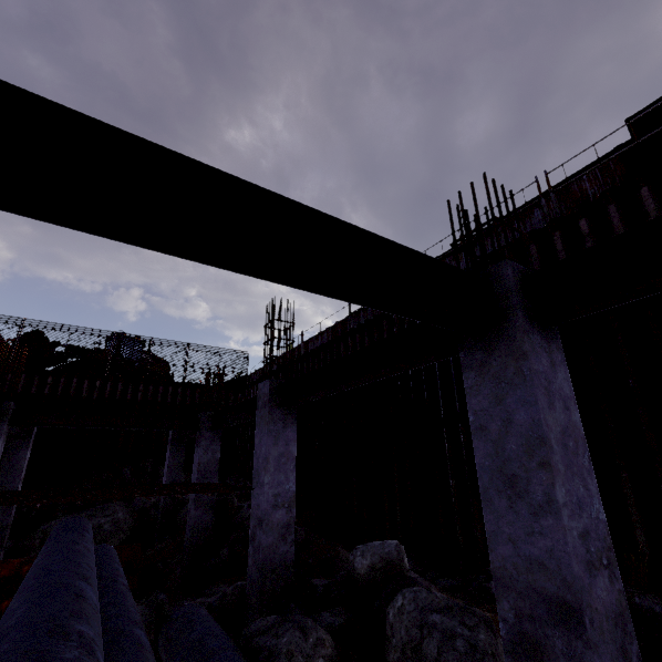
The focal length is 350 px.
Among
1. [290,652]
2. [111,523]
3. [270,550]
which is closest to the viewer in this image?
[290,652]

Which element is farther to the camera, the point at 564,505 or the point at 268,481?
the point at 268,481

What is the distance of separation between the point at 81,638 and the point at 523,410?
10.3ft

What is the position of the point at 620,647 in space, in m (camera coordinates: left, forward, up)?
(-1.83, 2.17, -2.00)

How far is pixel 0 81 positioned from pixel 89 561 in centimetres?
457

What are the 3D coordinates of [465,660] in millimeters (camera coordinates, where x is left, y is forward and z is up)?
(-1314, 3403, -3219)

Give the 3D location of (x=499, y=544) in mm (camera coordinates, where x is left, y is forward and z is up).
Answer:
(-1250, 2579, -1579)

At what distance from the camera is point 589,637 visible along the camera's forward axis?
6.71 feet

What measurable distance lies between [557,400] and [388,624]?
3.56 meters

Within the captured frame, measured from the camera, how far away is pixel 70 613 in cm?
234

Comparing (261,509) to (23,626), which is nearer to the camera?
(23,626)

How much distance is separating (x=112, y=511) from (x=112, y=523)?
70cm

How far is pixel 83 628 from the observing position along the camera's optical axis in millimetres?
2212

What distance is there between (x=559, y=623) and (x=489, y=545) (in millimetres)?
563

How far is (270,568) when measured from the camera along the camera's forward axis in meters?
5.86

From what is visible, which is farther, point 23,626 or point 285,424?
point 285,424

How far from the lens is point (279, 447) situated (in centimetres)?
657

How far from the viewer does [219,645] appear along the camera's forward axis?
12.9ft

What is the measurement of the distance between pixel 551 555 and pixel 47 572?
4.25 meters

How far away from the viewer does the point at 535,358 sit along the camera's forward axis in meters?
2.70

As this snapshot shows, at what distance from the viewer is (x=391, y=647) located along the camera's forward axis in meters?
4.03

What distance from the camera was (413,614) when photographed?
400 cm

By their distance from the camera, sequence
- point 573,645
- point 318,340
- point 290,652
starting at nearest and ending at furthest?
point 573,645, point 290,652, point 318,340
